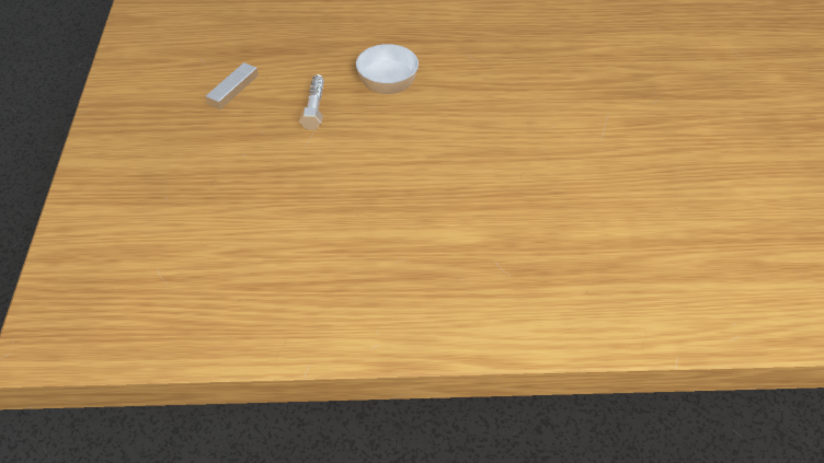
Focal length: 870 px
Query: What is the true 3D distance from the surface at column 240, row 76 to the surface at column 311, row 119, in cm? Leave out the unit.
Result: 8.3
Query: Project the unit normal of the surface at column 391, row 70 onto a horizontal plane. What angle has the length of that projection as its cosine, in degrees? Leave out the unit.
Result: 90
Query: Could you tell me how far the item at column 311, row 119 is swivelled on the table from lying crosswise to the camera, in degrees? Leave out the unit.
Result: 87
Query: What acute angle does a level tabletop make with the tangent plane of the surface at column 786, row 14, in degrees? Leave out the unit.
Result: 0
